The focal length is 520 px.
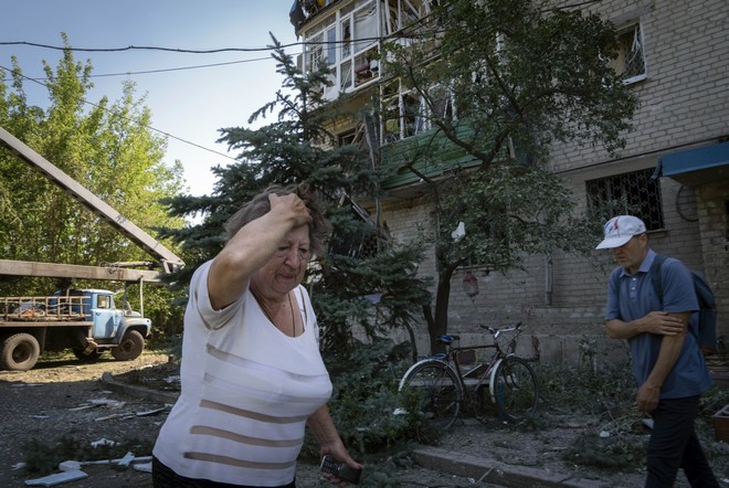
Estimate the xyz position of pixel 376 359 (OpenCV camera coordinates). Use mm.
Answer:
(142, 1417, 6402)

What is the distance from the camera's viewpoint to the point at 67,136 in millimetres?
19594

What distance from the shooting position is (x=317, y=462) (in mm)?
5023

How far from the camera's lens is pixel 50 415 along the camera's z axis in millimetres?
7828

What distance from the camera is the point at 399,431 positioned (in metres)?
5.12

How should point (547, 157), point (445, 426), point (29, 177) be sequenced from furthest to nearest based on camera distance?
point (29, 177)
point (547, 157)
point (445, 426)

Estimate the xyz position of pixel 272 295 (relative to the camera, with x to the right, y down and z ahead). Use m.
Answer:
(-0.29, 0.16, 1.63)

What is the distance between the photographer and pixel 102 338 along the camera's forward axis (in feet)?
48.1

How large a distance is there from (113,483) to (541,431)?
4455mm

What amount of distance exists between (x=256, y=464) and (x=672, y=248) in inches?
382

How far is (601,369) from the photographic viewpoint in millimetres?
8711

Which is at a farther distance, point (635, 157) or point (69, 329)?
point (69, 329)

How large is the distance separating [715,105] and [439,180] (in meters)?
4.88

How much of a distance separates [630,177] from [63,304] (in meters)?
14.0

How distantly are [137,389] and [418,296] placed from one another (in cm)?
587

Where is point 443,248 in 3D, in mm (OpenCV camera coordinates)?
(1128, 71, 7449)

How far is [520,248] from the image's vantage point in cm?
704

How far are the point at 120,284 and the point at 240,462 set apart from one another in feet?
74.1

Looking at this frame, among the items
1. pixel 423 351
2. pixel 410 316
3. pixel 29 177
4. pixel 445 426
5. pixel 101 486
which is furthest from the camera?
pixel 29 177

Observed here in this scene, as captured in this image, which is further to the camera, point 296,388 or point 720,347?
point 720,347

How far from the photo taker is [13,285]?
60.1ft

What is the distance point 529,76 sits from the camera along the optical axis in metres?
7.41

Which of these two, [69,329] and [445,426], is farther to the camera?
[69,329]
